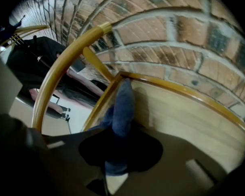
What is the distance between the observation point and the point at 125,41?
12.6 cm

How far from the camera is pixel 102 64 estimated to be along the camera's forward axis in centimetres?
12.4

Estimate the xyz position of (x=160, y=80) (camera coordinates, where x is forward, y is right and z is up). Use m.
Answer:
(0.103, 0.072, 0.033)

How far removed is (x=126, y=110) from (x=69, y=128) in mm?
2221

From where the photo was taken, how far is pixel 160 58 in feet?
0.395

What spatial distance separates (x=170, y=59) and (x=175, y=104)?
0.334ft

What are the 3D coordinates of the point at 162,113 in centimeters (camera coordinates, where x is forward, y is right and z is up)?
(9.5, 6.9, -2.6)

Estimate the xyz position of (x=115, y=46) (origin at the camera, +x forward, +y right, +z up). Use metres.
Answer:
(0.157, -0.021, 0.161)

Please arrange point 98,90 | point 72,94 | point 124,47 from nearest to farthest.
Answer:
1. point 124,47
2. point 72,94
3. point 98,90

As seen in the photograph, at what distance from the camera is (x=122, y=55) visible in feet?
0.587

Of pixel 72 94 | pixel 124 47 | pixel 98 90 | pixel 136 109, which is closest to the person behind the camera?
pixel 136 109

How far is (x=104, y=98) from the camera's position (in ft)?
0.505

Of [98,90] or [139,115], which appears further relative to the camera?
[98,90]

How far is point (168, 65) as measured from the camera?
12.2 cm

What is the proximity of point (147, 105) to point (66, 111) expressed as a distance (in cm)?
269.0

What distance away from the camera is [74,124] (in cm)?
131.8

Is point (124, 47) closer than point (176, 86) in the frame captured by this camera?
No

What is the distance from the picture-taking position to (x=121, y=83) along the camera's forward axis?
16.2 centimetres

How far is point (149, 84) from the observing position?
0.125 m

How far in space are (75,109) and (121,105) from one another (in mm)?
2082

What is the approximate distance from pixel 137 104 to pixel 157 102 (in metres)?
0.038

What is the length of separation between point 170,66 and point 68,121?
2474 mm
